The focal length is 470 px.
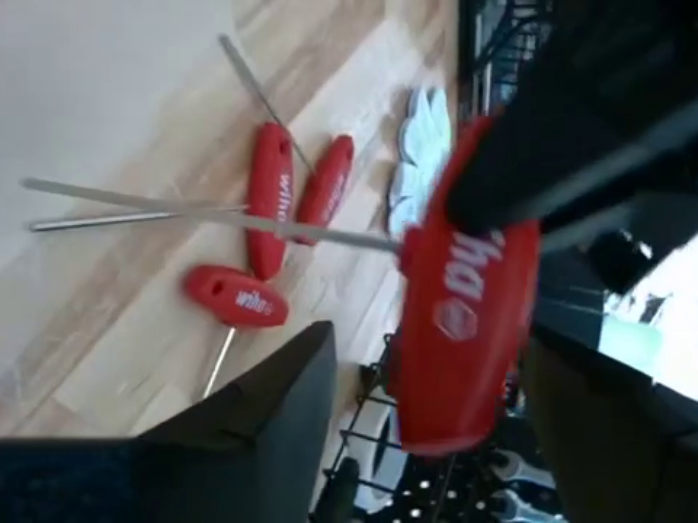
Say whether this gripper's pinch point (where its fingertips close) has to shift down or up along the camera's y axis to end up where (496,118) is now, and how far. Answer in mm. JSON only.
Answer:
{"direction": "up", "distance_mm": 50}

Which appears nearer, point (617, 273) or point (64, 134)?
point (64, 134)

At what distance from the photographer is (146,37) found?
0.556ft

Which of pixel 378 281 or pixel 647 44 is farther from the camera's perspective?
pixel 378 281

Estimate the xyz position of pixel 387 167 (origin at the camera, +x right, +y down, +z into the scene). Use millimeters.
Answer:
(34, -81, 405)

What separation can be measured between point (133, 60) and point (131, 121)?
0.020 m

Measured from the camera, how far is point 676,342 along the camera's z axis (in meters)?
3.590

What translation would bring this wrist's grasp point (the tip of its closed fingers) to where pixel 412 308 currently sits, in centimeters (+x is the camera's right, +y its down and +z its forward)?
(-0.7, -1.0, -1.9)

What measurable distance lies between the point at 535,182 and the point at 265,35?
0.181 meters

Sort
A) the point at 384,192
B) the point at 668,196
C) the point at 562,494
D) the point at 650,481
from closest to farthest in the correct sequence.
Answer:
1. the point at 650,481
2. the point at 562,494
3. the point at 668,196
4. the point at 384,192

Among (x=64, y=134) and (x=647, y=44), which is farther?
(x=64, y=134)

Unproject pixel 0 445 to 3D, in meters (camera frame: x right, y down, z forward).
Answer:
(-0.026, 0.014, 0.036)

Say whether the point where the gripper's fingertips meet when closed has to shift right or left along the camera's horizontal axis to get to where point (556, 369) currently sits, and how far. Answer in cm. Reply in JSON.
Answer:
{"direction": "right", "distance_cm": 1.9}

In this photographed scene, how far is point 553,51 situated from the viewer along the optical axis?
3.90 inches

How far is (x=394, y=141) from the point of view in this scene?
41.0cm

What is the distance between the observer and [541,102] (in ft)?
0.314

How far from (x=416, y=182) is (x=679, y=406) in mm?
402

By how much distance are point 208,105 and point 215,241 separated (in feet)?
0.201

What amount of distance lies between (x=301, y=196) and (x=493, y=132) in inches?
7.86

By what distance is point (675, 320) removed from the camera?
143.17 inches

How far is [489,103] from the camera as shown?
62.9 centimetres

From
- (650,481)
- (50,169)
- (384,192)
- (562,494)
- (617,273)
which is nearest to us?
(650,481)

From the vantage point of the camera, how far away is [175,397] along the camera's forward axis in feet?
0.733

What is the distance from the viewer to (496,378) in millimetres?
84

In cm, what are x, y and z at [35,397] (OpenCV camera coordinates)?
(-10.2, 4.5, 16.1)

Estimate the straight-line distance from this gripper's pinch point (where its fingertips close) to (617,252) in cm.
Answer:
12.0

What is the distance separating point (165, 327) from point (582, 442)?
17.8cm
